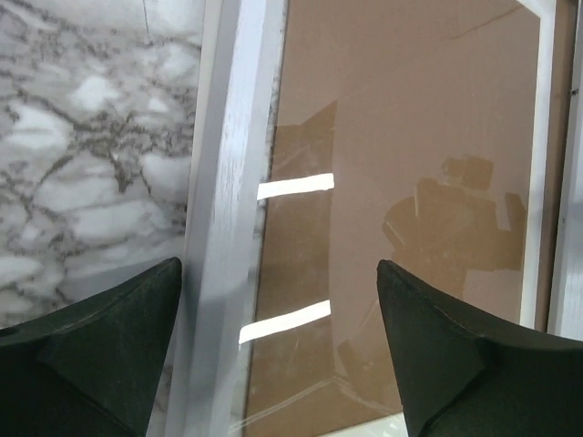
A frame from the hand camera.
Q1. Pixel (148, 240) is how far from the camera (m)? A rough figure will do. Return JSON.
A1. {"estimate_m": 0.15}

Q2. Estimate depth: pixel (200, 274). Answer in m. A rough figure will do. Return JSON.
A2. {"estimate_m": 0.15}

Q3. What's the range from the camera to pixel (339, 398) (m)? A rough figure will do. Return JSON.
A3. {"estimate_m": 0.20}

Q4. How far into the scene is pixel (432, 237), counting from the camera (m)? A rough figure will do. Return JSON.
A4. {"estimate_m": 0.23}

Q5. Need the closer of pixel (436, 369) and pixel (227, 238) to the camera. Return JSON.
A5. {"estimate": "pixel (436, 369)"}

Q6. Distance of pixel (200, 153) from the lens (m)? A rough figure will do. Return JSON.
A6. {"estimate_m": 0.16}

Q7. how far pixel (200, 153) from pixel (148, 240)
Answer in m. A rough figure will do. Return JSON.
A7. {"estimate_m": 0.04}

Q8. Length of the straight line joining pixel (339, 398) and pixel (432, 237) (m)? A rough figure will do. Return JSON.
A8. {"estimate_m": 0.12}

